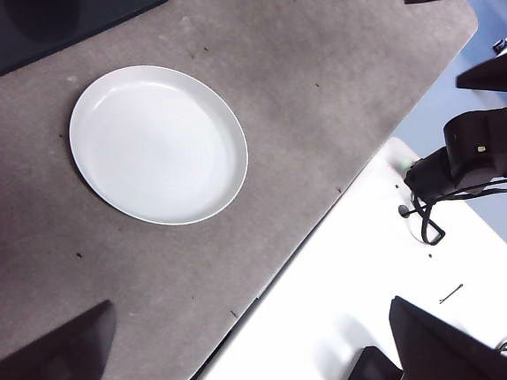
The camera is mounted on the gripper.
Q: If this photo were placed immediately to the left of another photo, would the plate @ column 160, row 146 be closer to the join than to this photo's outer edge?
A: no
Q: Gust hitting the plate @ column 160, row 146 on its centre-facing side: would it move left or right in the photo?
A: left
